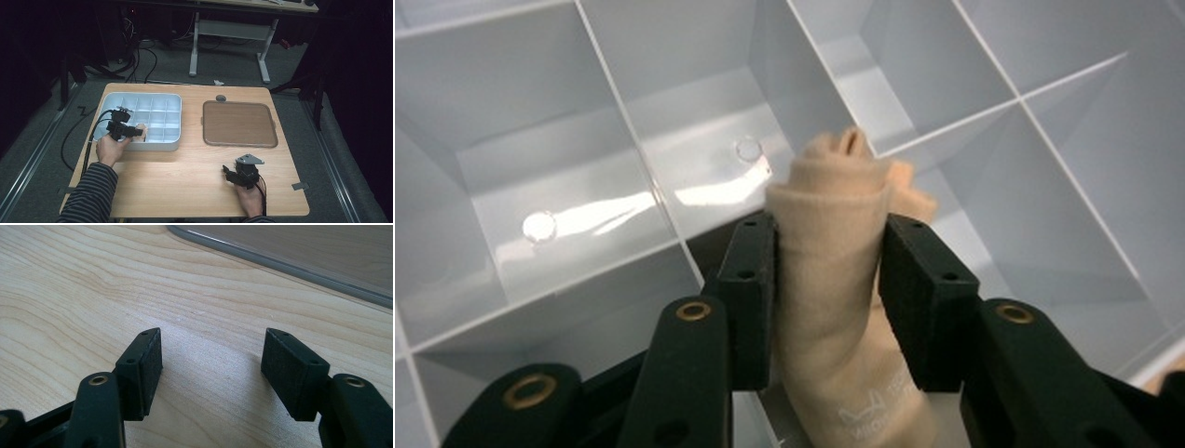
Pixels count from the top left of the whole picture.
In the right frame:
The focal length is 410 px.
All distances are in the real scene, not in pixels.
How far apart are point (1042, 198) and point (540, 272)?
0.183 meters

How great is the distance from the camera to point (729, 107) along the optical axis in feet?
0.581

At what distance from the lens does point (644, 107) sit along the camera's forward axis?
16.9 cm

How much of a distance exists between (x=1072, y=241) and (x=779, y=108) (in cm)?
12.1

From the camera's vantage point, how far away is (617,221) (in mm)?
154

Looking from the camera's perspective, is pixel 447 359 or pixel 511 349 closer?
pixel 447 359

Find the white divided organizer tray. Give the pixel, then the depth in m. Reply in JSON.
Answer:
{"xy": [580, 121], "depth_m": 0.162}

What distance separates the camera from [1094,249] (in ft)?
0.443

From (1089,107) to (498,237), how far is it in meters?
0.244

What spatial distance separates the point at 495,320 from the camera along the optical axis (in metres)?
0.092

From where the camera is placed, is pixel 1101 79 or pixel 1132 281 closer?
pixel 1132 281

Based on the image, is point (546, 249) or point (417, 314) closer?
point (417, 314)

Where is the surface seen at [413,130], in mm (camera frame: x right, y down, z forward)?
(-119, -30, 127)

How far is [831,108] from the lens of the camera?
0.133 metres

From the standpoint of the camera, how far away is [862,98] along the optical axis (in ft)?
0.632

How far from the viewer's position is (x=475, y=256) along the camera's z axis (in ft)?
0.435

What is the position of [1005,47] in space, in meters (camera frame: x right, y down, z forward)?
(0.105, -0.087, 0.197)

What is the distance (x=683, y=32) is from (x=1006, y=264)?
0.161 m
